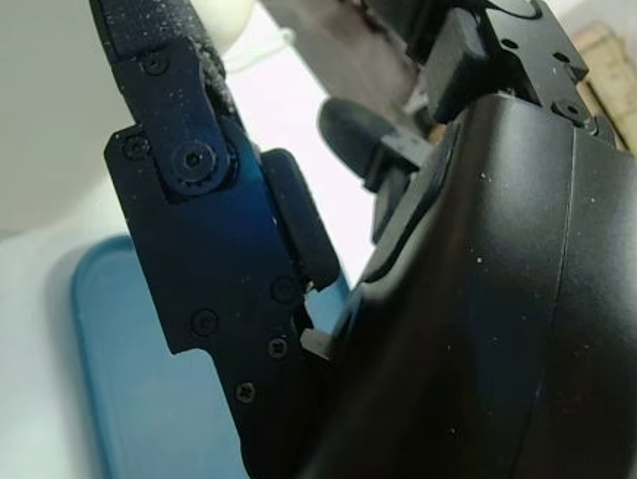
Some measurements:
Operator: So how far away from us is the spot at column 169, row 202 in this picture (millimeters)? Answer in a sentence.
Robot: From the lens, the spot at column 169, row 202 is about 74mm away.
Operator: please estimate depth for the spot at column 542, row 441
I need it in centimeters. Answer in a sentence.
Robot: The spot at column 542, row 441 has a depth from the camera of 5.2cm.
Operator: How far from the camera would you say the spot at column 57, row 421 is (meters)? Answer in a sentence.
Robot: Relative to the camera, the spot at column 57, row 421 sits at a depth of 0.200m.
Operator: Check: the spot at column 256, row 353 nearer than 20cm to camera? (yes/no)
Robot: Yes.
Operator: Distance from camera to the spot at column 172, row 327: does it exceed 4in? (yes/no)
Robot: No.
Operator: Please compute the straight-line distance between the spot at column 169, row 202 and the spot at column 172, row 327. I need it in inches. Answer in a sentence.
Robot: The 3D distance between the spot at column 169, row 202 and the spot at column 172, row 327 comes to 0.8in.
